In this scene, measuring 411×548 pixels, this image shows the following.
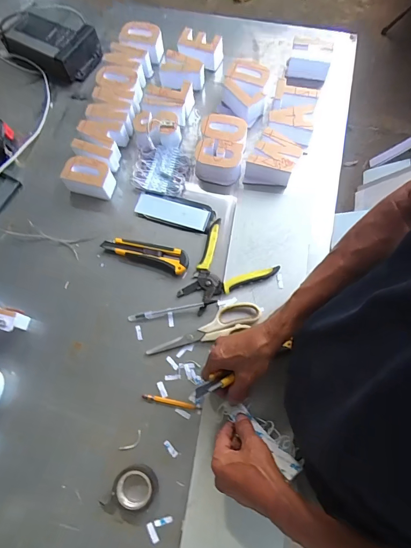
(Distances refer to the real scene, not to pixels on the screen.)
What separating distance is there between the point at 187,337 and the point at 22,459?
308 millimetres

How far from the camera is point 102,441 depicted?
50.7 centimetres

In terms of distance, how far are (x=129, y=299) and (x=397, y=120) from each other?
163.3 centimetres

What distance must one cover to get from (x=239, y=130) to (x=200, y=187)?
12.7 cm

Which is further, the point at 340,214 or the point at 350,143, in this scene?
the point at 350,143

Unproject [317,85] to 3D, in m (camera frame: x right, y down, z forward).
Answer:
(0.236, -0.396, 0.733)

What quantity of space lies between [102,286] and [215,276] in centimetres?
20.0

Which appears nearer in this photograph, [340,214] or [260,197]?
[260,197]

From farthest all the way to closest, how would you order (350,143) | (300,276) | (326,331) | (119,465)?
(350,143) > (300,276) > (119,465) > (326,331)

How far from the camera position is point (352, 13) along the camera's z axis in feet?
6.439

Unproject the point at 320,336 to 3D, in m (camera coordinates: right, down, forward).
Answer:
(0.128, 0.069, 0.375)

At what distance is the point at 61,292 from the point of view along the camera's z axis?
600 mm

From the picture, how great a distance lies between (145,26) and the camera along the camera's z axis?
28.50 inches

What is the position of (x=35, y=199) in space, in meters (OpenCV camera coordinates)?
(-0.325, -0.141, 0.667)

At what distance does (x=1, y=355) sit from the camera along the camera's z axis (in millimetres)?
579

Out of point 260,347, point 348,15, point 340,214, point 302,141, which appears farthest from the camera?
point 348,15

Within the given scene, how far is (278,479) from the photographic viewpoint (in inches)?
14.79

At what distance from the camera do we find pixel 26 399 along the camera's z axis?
54.6 centimetres

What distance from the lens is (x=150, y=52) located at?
73.3 cm

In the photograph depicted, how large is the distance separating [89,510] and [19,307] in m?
0.340

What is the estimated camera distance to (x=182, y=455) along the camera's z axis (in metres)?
0.498

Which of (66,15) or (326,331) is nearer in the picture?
(326,331)

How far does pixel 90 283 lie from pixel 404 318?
0.492m
